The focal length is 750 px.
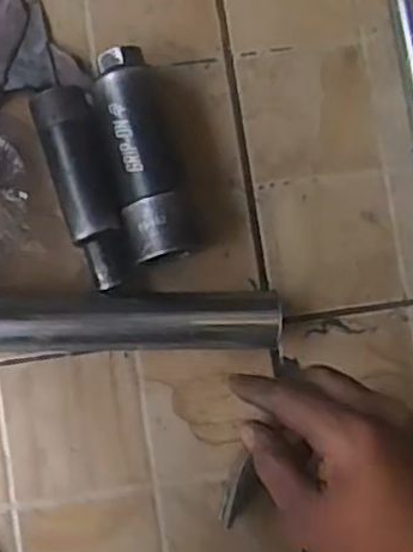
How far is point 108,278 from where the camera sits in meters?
0.514

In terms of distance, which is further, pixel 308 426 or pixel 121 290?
pixel 121 290

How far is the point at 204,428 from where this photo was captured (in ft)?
1.757

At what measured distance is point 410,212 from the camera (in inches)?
22.54

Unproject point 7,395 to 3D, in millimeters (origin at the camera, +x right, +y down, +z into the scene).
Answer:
(-141, 85, 520)

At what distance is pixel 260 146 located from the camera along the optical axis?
566 mm

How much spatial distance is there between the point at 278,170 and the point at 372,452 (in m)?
0.277

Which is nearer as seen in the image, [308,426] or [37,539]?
[308,426]

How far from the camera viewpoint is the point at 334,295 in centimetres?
56.1

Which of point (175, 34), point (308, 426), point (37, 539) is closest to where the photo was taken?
point (308, 426)

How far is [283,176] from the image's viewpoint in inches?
22.31

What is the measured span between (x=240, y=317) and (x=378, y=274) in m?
0.121

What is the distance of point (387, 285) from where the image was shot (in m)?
0.569

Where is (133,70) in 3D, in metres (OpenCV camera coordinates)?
(-0.050, -0.140, 0.515)

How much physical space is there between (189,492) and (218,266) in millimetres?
164

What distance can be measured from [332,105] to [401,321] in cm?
17.0

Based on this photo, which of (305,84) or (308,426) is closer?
(308,426)

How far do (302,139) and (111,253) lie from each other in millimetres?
171

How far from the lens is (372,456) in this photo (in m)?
0.338

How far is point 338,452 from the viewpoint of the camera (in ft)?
1.136

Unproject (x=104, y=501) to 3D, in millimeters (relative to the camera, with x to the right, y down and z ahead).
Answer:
(-72, 159, 519)

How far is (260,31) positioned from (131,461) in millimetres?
333

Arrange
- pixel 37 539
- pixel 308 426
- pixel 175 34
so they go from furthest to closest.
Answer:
1. pixel 175 34
2. pixel 37 539
3. pixel 308 426
